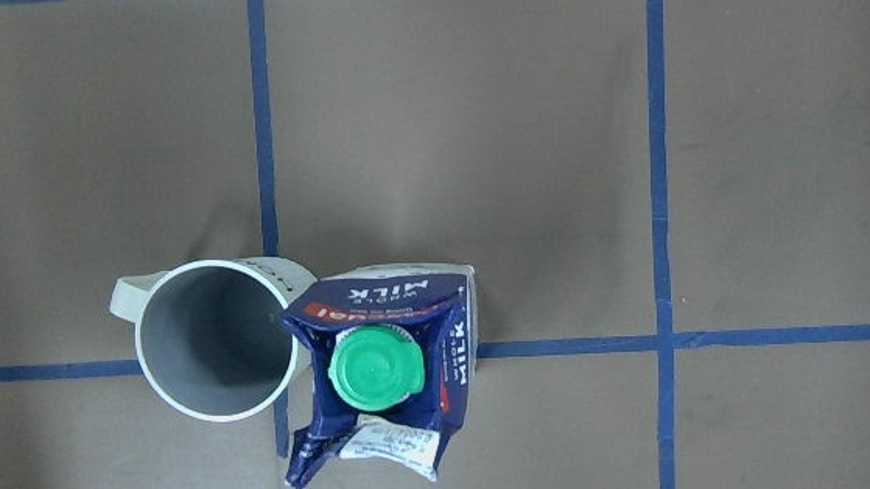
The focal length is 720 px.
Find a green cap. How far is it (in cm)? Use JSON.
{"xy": [375, 368], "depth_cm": 26.1}
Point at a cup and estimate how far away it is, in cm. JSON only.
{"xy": [217, 352], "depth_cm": 44.2}
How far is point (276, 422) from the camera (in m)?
0.47
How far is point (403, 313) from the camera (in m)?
0.27
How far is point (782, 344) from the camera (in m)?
0.45
